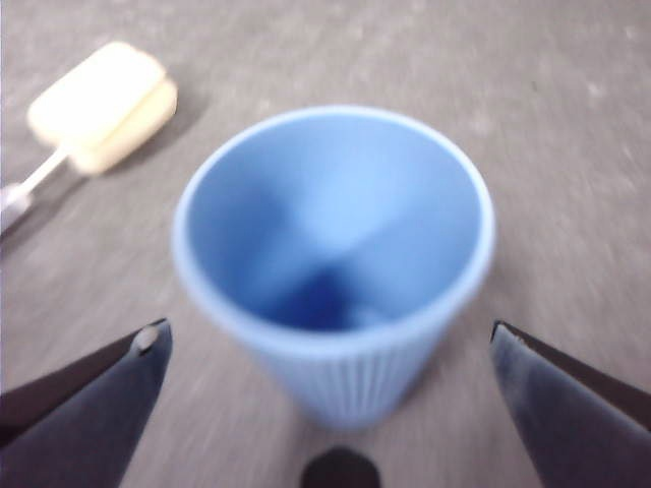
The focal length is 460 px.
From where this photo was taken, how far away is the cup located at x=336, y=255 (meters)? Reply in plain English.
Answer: Relative to the camera, the cup located at x=336, y=255 sits at a depth of 0.181 m.
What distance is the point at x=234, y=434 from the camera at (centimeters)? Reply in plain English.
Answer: The point at x=234, y=434 is at a depth of 18.9 cm.
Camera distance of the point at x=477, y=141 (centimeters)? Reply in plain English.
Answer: The point at x=477, y=141 has a depth from the camera of 28.5 cm.
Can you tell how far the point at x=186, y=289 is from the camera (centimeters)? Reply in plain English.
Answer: The point at x=186, y=289 sits 23.2 cm from the camera.
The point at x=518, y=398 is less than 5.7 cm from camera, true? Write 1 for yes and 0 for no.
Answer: 0
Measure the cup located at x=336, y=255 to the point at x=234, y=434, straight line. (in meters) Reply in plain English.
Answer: distance from the cup located at x=336, y=255 to the point at x=234, y=434 is roughly 0.085 m
